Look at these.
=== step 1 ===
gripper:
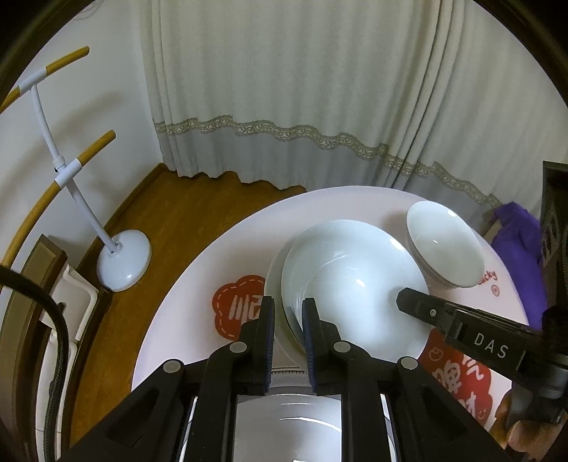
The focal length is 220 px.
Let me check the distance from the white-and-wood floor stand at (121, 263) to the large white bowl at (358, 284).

1.136 m.

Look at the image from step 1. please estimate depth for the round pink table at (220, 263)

0.243 m.

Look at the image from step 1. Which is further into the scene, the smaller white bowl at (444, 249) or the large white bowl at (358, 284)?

The smaller white bowl.

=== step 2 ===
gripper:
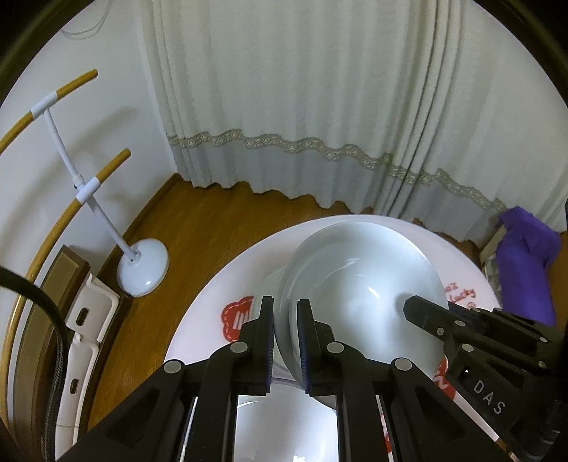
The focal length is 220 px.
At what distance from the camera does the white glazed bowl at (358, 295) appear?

0.154 m.

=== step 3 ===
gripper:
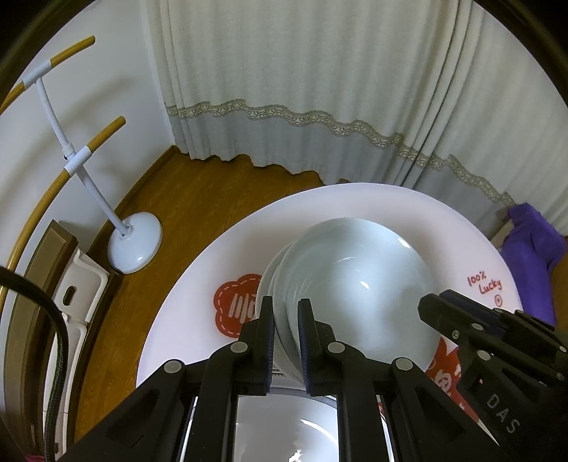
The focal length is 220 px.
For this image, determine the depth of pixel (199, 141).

1.173 m.

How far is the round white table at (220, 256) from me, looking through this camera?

0.251 m.

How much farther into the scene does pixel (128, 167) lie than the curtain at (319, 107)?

0.193 m.

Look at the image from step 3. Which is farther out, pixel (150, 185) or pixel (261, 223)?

Pixel (150, 185).

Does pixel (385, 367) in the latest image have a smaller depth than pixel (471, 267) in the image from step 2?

Yes.

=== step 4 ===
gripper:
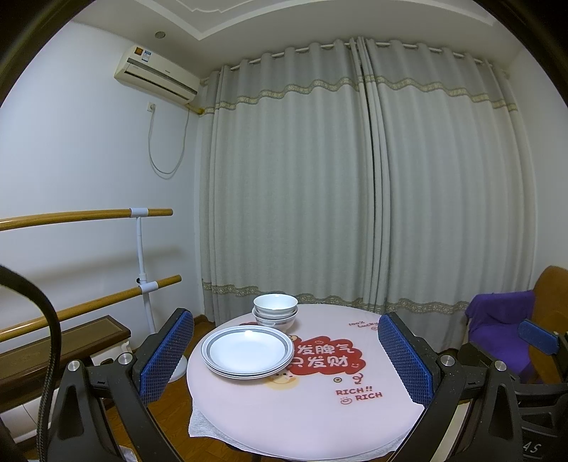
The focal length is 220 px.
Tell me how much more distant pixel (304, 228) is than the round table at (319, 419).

1.204 m.

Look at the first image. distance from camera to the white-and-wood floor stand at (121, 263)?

0.900 m.

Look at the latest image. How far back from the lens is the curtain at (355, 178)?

1.275 m.

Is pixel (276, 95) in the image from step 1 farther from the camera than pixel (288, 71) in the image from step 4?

No.

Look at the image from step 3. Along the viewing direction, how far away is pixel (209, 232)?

1.072 m.

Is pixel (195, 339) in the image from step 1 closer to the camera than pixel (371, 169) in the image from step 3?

Yes.

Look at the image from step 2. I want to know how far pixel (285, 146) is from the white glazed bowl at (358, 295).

1.098 m.

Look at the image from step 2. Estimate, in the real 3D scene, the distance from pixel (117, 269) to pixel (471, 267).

1.519 m.

